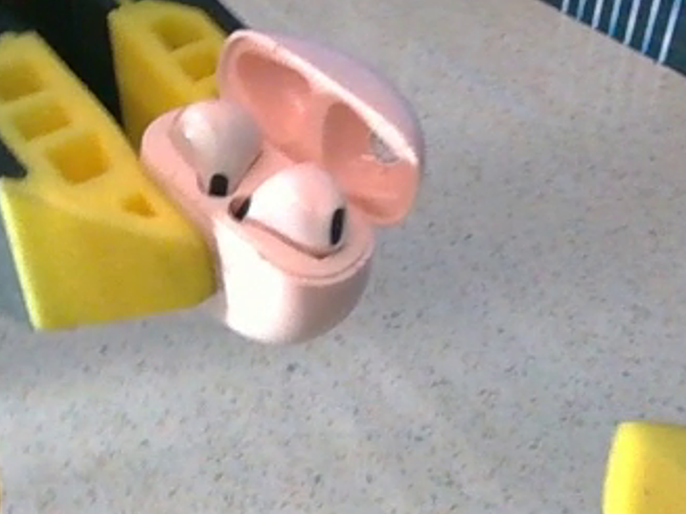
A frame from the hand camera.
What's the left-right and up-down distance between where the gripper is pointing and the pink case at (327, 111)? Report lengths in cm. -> right: 0.6 centimeters and up: 1.7 centimeters
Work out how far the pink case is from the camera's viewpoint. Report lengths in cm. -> 14.1 centimeters
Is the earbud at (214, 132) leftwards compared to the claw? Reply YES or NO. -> YES
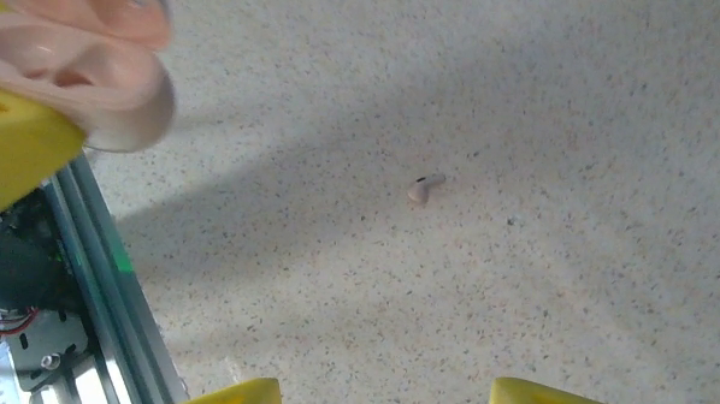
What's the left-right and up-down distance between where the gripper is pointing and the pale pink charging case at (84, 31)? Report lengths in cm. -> left: 7.5 centimeters and up: 6.4 centimeters
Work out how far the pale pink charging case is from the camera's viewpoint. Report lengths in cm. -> 11.6 centimeters
